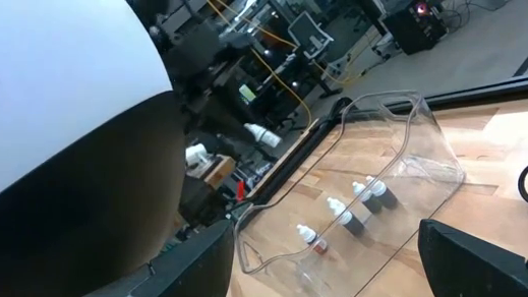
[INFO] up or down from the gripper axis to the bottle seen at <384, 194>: down
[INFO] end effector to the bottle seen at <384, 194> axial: 28 cm
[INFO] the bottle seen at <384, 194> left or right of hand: right
